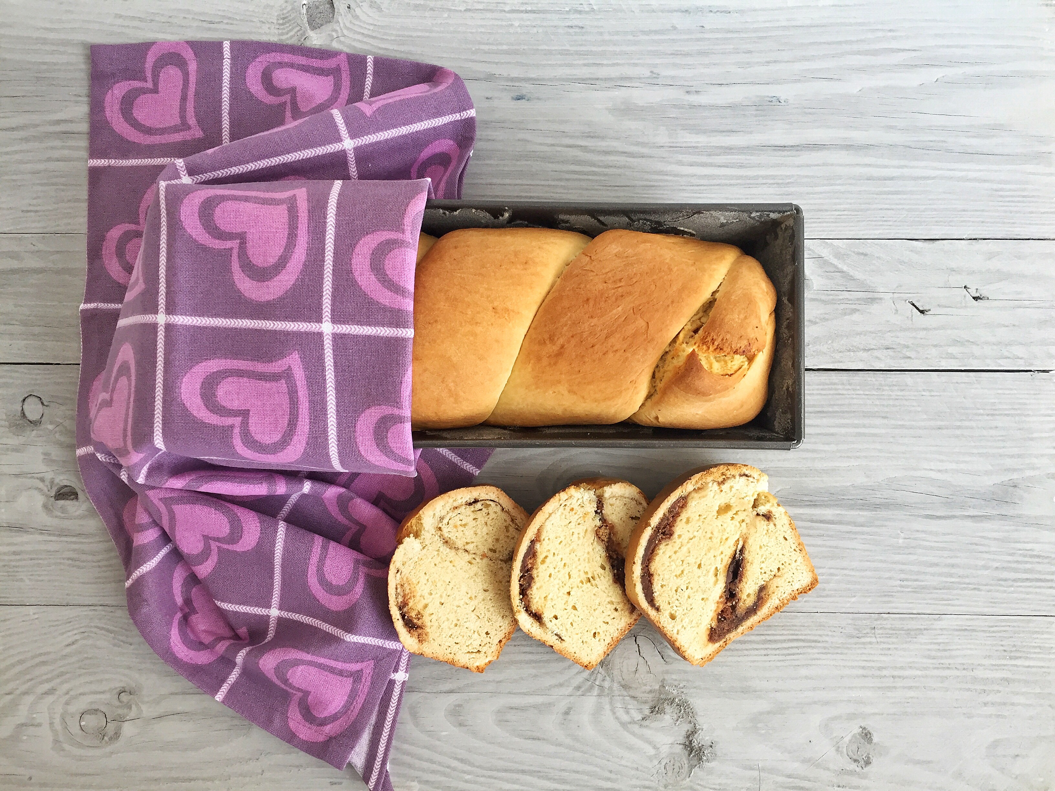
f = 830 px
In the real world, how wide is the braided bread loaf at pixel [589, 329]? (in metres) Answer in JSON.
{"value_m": 0.082}
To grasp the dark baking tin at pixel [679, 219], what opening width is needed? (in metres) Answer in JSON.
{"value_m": 0.115}
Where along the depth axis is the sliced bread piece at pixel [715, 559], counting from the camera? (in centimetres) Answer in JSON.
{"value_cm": 42.6}
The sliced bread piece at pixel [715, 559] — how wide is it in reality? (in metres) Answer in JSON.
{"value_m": 0.086}
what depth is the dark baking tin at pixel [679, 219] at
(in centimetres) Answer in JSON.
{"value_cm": 39.0}
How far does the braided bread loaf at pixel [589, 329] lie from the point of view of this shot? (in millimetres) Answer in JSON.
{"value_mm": 375}
